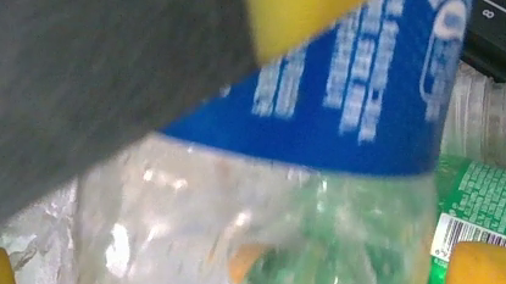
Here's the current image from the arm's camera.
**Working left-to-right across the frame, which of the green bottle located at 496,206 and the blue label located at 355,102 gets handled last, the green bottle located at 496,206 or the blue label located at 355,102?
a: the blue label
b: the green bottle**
b

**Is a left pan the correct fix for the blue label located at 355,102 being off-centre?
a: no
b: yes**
a

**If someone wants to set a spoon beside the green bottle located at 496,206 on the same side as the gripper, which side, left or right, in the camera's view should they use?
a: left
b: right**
a

